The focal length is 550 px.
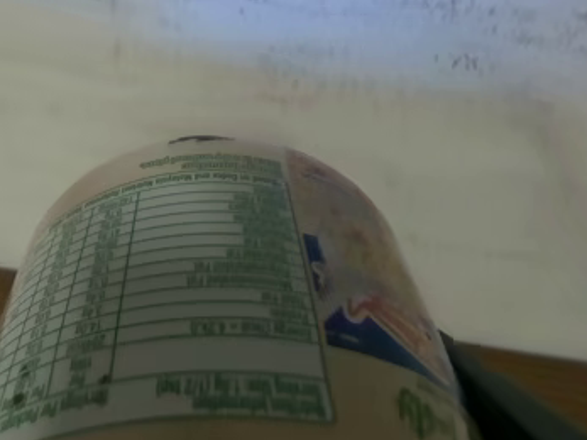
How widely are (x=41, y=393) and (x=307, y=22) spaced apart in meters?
0.13

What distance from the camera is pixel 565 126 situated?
0.580 ft

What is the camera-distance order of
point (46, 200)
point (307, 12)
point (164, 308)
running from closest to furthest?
point (164, 308)
point (307, 12)
point (46, 200)

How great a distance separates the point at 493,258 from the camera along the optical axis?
0.22m

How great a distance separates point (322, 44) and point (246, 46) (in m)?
0.02

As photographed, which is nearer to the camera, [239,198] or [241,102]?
[239,198]

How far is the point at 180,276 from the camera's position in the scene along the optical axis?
0.06 metres

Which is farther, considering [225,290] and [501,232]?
[501,232]

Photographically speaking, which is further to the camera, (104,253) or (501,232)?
(501,232)

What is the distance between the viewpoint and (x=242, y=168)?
0.08 m

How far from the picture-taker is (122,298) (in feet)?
0.20

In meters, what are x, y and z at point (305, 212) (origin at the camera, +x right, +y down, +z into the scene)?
(0.001, -0.001, 0.078)

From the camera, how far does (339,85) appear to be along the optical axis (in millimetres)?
167

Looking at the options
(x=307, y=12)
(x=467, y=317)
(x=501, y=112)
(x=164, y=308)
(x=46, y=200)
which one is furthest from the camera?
(x=467, y=317)

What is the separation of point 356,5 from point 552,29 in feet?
0.17

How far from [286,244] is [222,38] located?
4.10 inches

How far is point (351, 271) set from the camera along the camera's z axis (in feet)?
0.24

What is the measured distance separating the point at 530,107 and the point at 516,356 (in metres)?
0.13

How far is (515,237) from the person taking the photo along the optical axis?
0.685ft

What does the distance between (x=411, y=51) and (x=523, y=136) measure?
0.05m

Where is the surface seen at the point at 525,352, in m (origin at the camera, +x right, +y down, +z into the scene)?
(0.098, 0.057, 0.259)

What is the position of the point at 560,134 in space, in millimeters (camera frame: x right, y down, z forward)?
(79, -26, 179)

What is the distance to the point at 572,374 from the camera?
0.26 m
